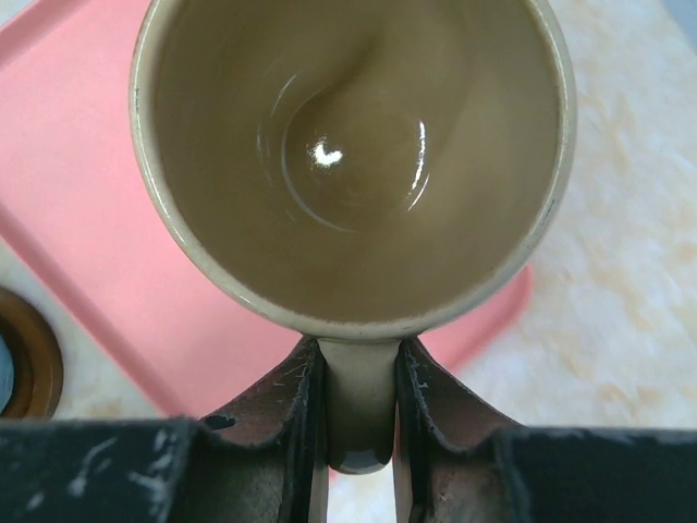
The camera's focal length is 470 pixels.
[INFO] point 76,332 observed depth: 280 millimeters
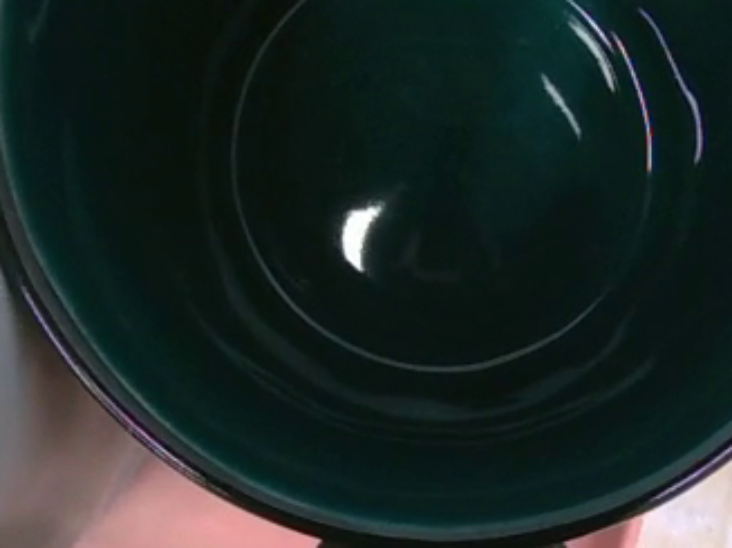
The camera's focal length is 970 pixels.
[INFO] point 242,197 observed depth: 151 millimeters
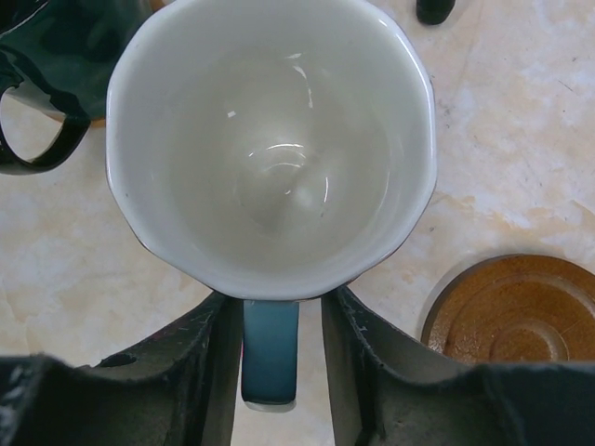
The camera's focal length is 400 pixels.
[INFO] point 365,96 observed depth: 117 millimeters
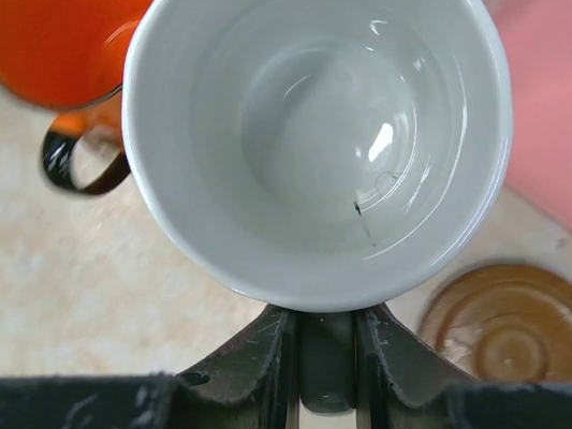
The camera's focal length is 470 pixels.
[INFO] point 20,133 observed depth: 320 millimeters
